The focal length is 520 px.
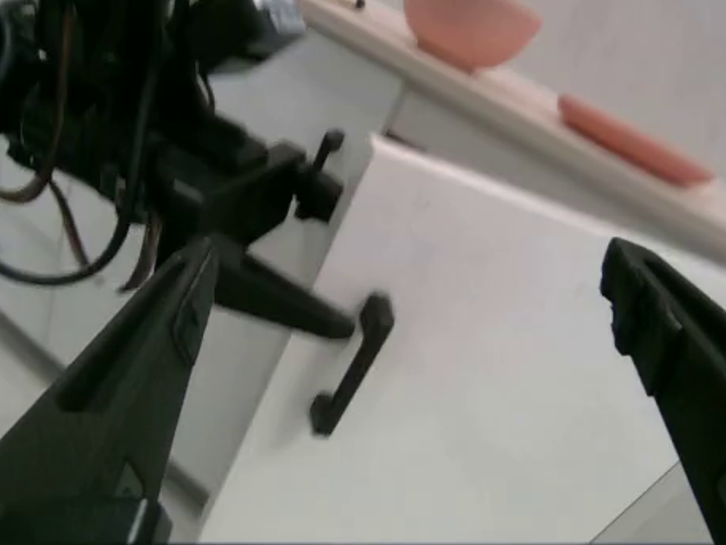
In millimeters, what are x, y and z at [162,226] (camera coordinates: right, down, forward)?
(-92, -21, 240)

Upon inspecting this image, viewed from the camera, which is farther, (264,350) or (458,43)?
(264,350)

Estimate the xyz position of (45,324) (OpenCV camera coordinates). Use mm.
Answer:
(-522, 86, 861)

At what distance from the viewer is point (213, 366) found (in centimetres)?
69.3

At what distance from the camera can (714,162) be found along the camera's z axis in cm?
85.8

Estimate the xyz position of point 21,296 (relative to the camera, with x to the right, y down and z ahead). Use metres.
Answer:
(-0.568, 0.039, 0.871)

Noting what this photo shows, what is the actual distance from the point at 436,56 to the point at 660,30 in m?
0.583

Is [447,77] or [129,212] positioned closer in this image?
[129,212]

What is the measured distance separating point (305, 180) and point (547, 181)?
0.235m

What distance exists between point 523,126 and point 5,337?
0.993m

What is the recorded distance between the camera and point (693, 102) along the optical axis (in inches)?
33.60

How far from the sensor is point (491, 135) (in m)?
0.443

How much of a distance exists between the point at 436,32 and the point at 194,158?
33.3 cm

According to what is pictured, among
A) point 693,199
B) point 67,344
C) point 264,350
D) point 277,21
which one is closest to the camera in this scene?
point 277,21

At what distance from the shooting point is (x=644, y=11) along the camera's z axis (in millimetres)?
851

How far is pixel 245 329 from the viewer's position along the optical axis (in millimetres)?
642

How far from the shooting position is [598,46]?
0.895 meters

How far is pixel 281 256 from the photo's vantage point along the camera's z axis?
58.5 centimetres

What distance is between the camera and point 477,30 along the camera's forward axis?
1.544 ft

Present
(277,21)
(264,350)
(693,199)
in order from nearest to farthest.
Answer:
(277,21)
(693,199)
(264,350)

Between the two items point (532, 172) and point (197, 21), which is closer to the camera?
point (197, 21)

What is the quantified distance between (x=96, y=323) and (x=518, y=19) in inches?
27.77

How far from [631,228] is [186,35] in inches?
13.91
